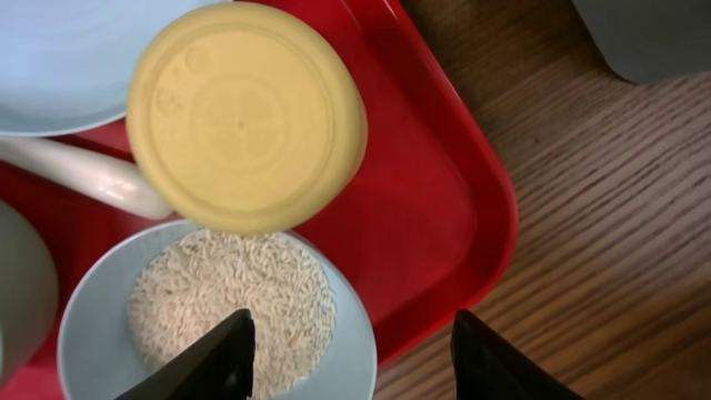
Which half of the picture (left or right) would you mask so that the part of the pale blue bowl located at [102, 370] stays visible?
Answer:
right
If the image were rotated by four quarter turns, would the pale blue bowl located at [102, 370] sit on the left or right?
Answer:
left
